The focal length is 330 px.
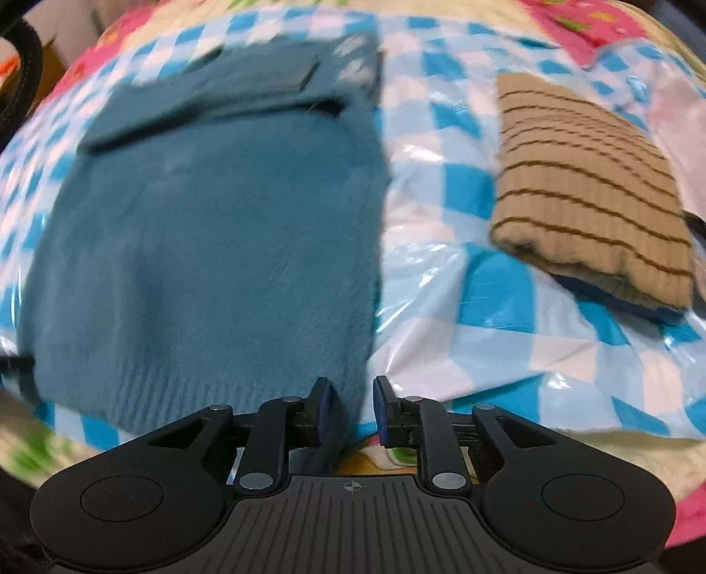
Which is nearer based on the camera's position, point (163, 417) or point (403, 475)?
point (403, 475)

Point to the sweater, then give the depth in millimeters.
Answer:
(212, 247), 231 millimeters

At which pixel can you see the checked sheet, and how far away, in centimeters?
[486,327], 18.5 centimeters

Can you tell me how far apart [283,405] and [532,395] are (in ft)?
0.495

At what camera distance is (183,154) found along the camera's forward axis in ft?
0.936

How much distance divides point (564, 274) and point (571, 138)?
0.115 meters

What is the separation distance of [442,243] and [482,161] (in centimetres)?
12.2

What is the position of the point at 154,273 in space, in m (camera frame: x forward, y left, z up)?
(0.225, 0.157, 0.025)

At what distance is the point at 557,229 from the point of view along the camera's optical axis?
0.195 metres

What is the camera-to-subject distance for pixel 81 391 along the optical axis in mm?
200

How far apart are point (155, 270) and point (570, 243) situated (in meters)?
0.309

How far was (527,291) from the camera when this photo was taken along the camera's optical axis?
19.4 centimetres

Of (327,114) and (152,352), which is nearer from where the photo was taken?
(152,352)

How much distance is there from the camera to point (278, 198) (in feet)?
0.810

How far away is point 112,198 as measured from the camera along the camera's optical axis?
0.903ft

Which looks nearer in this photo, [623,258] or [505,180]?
[623,258]

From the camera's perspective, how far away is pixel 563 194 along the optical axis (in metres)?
0.194

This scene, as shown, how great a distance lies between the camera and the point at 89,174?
0.292 metres

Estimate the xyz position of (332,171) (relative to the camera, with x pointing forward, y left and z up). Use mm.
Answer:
(250, 17, 107)
